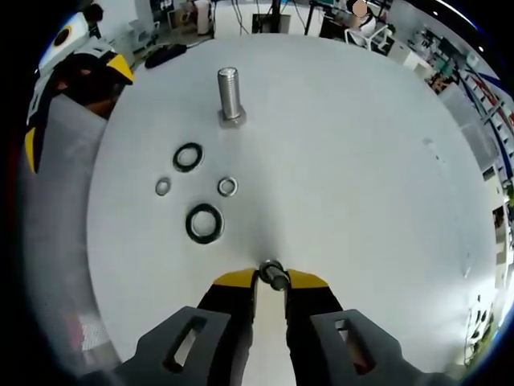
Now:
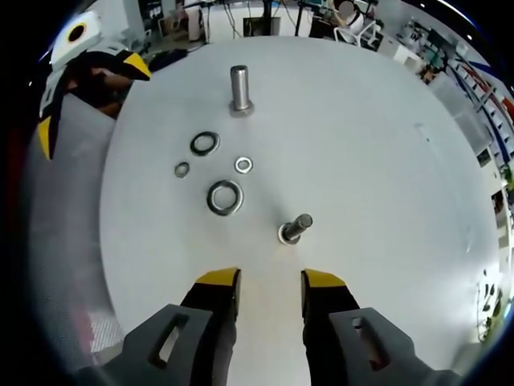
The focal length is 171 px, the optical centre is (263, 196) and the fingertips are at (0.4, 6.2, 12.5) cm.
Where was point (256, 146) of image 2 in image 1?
[245, 161]
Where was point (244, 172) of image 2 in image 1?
[227, 195]
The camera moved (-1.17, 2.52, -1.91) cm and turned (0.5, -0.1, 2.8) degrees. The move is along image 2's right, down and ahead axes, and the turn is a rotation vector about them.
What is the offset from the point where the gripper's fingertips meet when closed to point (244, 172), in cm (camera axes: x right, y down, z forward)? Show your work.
In image 1: (227, 195)
Lens distortion: small
Without the rotation = (227, 195) rotated by (-0.5, 0.1, -2.8) degrees = (227, 198)
Shift in y = 198 - 172 = 26 px
Pixels from centre = 198 - 196 = 2 px
Depth = (focal length · move down - pixels from centre · move ahead) / shift = (171 · 2.52 - 2 · (-1.91)) / 26 = (430.92 - (-3.82)) / 26 = 434.74 / 26 = 16.7 cm
Right of the camera = (x - centre x) · depth / focal length = (244 - 263) · 16.7 / 171 = -1.9 cm
Down from the camera = (y - centre y) · depth / focal length = (172 - 196) · 16.7 / 171 = -2.3 cm
From the fingertips = (right, down, depth) - fingertips = (-1.9, -2.3, 16.7) - (0.4, 6.2, 12.5) = (-2.3, -8.5, 4.2) cm
Would the fingertips close on that exact spot? no
